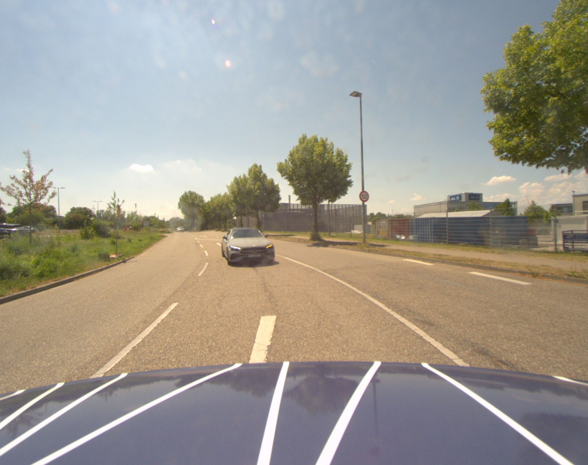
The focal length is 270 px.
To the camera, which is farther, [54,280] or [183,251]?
[183,251]

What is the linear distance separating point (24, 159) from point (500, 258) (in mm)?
20900

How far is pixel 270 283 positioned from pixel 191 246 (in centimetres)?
1604

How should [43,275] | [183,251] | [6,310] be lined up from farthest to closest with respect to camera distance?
[183,251] → [43,275] → [6,310]

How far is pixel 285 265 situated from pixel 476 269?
6.40 meters

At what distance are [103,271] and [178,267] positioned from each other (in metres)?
2.70

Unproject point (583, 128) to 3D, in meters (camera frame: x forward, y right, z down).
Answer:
(5.81, 6.06, -2.19)

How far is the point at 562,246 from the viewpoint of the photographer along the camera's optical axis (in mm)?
12714

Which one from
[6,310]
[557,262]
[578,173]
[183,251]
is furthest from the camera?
[183,251]

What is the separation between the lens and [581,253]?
37.3 ft

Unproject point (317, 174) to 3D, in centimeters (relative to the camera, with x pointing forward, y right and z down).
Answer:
(1789, 149, -386)

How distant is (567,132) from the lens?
20.3ft

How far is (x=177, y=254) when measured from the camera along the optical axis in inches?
627

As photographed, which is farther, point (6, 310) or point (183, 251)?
point (183, 251)

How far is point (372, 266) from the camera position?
9.72 meters

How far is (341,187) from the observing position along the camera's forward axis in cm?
1892

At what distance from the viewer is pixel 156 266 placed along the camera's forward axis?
11.5 m

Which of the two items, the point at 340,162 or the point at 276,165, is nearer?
the point at 340,162

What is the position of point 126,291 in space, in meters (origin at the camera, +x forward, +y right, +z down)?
(7.22, -4.56, 1.59)

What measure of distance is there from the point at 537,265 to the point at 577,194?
71806 millimetres

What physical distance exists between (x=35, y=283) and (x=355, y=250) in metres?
12.3

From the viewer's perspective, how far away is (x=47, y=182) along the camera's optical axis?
12.3m

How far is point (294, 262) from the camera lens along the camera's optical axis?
11.5 metres
